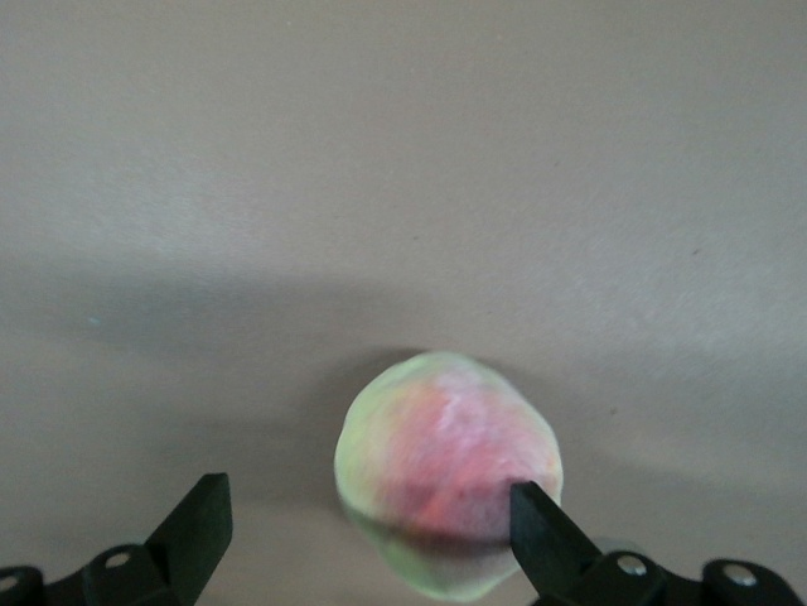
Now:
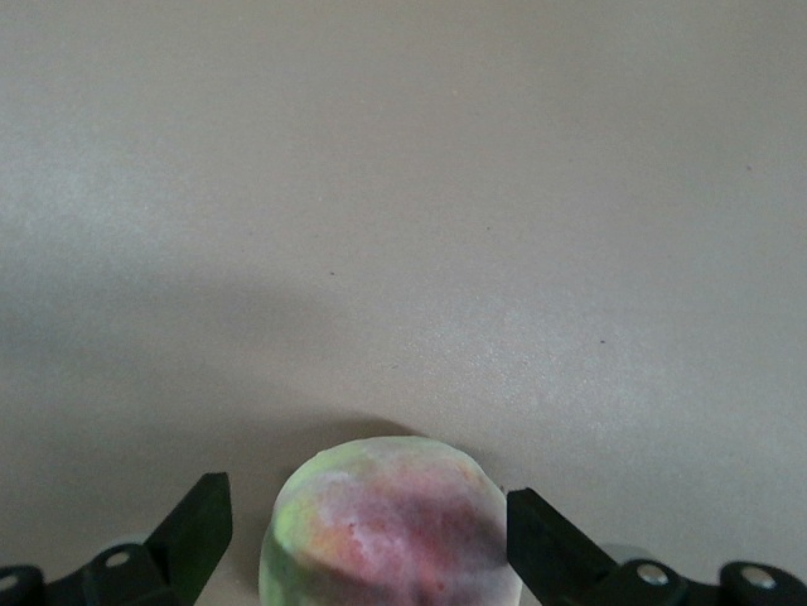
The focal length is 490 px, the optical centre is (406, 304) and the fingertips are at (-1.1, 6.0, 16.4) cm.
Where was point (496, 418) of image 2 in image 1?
[595, 345]
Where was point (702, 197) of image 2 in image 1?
[789, 77]
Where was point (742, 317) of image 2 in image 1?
out of view
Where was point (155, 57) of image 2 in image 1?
[227, 79]
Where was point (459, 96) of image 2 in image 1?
[504, 40]
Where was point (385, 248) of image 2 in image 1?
[460, 204]
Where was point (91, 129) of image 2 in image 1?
[190, 157]
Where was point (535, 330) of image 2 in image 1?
[621, 253]
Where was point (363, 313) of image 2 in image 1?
[451, 269]
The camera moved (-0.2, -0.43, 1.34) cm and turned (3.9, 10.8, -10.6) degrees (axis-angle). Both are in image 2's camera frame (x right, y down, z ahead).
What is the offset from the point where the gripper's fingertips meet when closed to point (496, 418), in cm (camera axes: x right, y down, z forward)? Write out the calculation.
In image 1: (595, 345)
Lens distortion: small
Corrected for the turn = (595, 345) rotated by (-3.9, -10.8, 10.6) degrees = (484, 400)
Shift in y = 400 - 418 = -18 px
Pixels from centre = 400 - 304 = 96 px
Depth = (focal length × move down - pixels from centre × move ahead) / shift = (490 × (-0.43) - 96 × 1.34) / (-18) = (-210.7 - 128.64) / (-18) = -339.34 / (-18) = 18.9 cm
Right of the camera = (x - centre x) × depth / focal length = (496 - 406) × 18.9 / 490 = 3.5 cm
Down from the camera = (y - centre y) × depth / focal length = (418 - 304) × 18.9 / 490 = 4.4 cm
From the fingertips = (right, down, depth) - fingertips = (3.5, 4.4, 18.9) - (-1.1, 6.0, 16.4) = (4.6, -1.6, 2.5) cm
Between the fingers? no
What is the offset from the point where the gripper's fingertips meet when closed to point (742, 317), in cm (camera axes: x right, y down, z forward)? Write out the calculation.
In image 1: out of view, so can't triangulate
Depth ≈ 20.7 cm
Right of the camera ≈ 14.4 cm
Down from the camera ≈ 0.5 cm
From the fingertips = (right, down, depth) - fingertips = (14.4, 0.5, 20.7) - (-1.1, 6.0, 16.4) = (15.5, -5.5, 4.3) cm
Between the fingers? no
